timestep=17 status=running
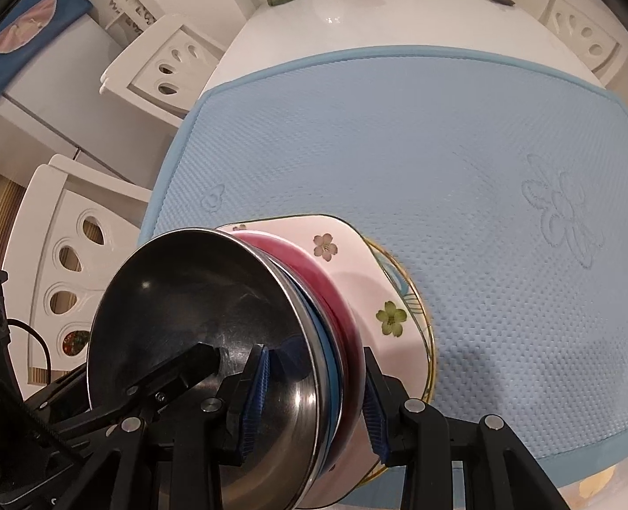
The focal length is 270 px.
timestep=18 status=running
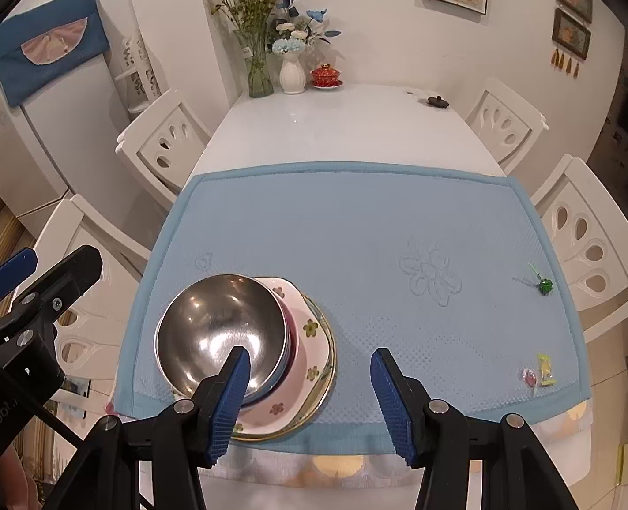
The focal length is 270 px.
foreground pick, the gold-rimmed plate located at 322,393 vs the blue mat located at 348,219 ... the gold-rimmed plate
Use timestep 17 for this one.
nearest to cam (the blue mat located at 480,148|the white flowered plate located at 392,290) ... the white flowered plate
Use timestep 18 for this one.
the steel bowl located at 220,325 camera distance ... 23.5 cm
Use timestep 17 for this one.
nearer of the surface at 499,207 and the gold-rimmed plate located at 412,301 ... the gold-rimmed plate located at 412,301
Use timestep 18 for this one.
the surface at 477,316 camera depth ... 32.7 cm
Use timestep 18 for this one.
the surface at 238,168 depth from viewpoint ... 55.8 cm
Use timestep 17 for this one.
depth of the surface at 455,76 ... 24.3 cm
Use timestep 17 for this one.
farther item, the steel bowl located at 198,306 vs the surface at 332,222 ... the surface at 332,222
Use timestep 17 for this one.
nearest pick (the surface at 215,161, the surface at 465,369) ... the surface at 465,369
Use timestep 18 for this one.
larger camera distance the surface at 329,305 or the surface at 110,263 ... the surface at 110,263
